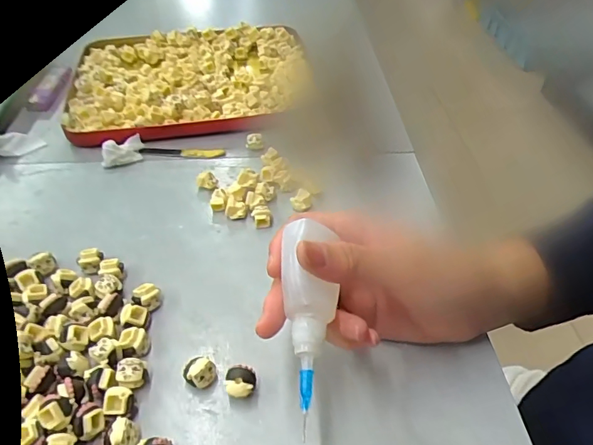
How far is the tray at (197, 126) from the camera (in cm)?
50.4
